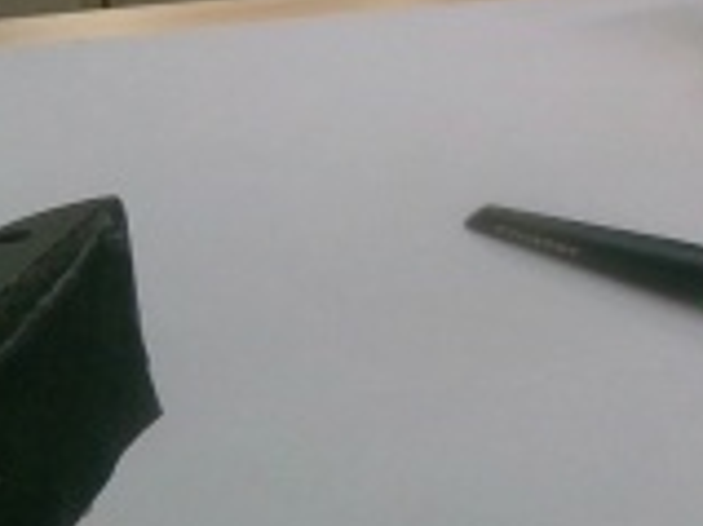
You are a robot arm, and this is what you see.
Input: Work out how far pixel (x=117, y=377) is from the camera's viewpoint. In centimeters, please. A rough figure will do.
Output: 9 centimeters
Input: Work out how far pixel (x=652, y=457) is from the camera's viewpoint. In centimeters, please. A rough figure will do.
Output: 25 centimeters
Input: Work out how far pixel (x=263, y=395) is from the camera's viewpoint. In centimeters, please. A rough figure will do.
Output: 27 centimeters
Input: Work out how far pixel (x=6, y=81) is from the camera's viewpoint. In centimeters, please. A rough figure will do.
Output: 43 centimeters
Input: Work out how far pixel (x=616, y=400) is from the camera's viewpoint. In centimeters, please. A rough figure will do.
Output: 27 centimeters
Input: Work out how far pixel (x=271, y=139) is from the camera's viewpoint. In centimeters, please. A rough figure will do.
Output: 39 centimeters
